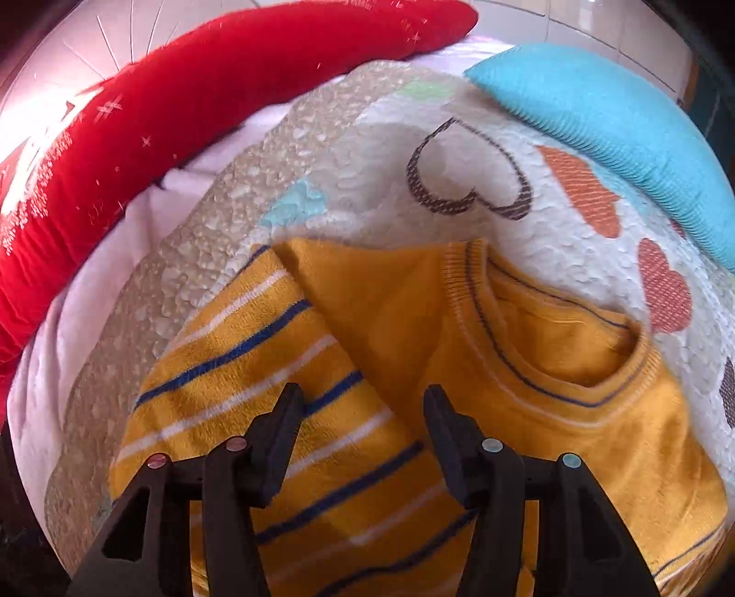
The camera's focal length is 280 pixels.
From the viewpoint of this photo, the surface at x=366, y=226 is 18.2 cm away.
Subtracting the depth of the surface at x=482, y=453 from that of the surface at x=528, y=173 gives 11.7 cm.
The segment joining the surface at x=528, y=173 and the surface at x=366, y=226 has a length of 15.0 cm.
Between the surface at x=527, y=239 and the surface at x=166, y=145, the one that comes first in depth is the surface at x=527, y=239.
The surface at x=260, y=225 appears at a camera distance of 19.1 cm.
